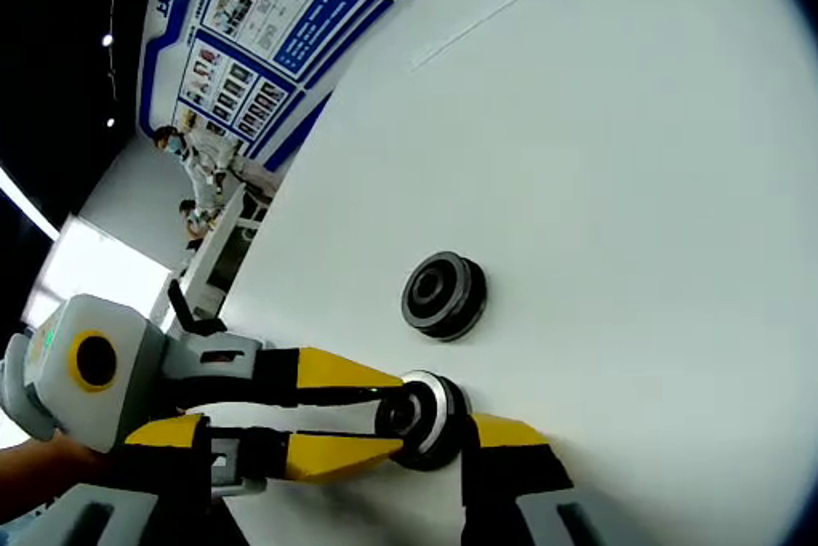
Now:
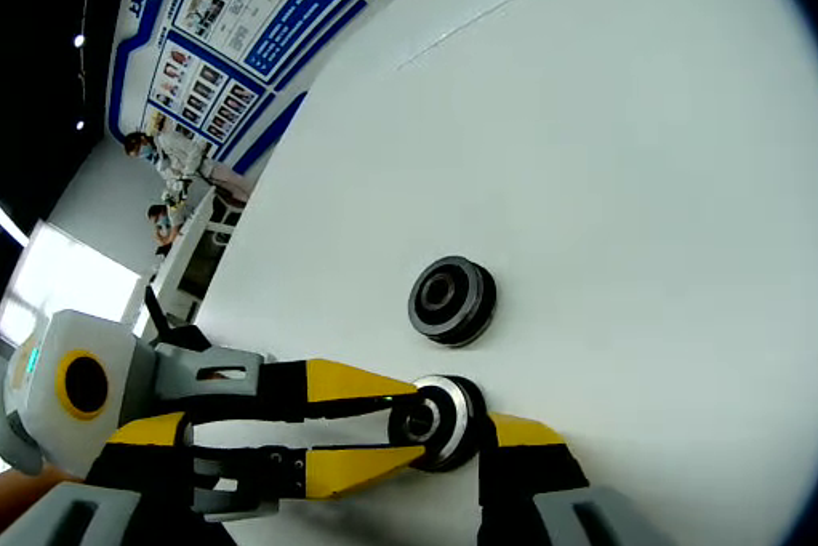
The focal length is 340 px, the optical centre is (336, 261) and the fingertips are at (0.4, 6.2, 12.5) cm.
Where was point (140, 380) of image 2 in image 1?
[148, 360]
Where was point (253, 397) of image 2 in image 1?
[248, 380]
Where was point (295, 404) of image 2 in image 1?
[286, 389]
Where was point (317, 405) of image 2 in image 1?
[306, 392]
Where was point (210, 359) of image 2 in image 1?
[213, 343]
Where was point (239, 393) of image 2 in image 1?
[236, 375]
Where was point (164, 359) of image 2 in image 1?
[172, 342]
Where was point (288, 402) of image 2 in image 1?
[280, 387]
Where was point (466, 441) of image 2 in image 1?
[446, 439]
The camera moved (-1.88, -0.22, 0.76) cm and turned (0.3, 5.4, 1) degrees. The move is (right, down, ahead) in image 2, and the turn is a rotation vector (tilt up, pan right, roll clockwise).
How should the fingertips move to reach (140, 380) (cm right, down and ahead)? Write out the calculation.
Same point in image 1: (148, 360)
Lens distortion: significant, but it mostly cancels in the depth
With the camera's turn undone = (148, 360) rotated by (-0.3, -5.4, -1) degrees = (105, 372)
Shift in x = 105 - 140 = -35 px
Pixels from centre = 105 - 336 = -231 px
Depth = (focal length * move right - pixels from centre * move ahead) / shift = (340 * (-1.88) - (-231) * 0.76) / (-35) = (-639.2 - (-175.56)) / (-35) = -463.64 / (-35) = 13.2 cm
Right of the camera: about -9.1 cm
Down from the camera: about 5.5 cm
From the fingertips = (right, down, depth) - fingertips = (-9.1, 5.5, 13.2) - (0.4, 6.2, 12.5) = (-9.5, -0.7, 0.7) cm
Would closing now pinch that exact spot? no
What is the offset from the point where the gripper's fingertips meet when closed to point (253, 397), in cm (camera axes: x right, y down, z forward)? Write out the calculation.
Same point in image 1: (248, 380)
Lens distortion: small
With the camera's turn undone = (248, 380) rotated by (-0.3, -5.4, -1) degrees = (215, 387)
Shift in x = 215 - 253 = -38 px
Pixels from centre = 215 - 336 = -121 px
Depth = (focal length * move right - pixels from centre * move ahead) / shift = (340 * (-1.88) - (-121) * 0.76) / (-38) = (-639.2 - (-91.96)) / (-38) = -547.24 / (-38) = 14.4 cm
Right of the camera: about -3.8 cm
Down from the camera: about 6.3 cm
From the fingertips = (right, down, depth) - fingertips = (-3.8, 6.3, 14.4) - (0.4, 6.2, 12.5) = (-4.2, 0.1, 1.9) cm
Would closing now pinch that exact spot? no
